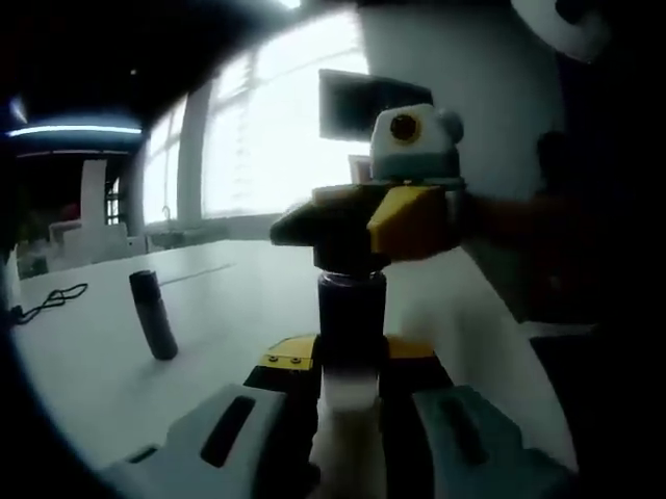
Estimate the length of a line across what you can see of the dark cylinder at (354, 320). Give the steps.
Actual size ≈ 3.0 cm
Opposite edges: (319, 320), (383, 320)
Size in pixels = 383 - 319 = 64 px
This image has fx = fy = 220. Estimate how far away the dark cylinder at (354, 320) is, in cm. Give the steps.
Distance = focal length × actual size / size in pixels = 220 × 3.0 / 64 = 10.3 cm
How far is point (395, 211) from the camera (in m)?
0.07
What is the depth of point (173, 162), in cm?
215.3
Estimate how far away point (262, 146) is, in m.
1.56
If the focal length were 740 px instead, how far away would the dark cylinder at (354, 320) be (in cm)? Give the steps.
Distance = focal length × actual size / size in pixels = 740 × 3.0 / 64 = 34.7 cm
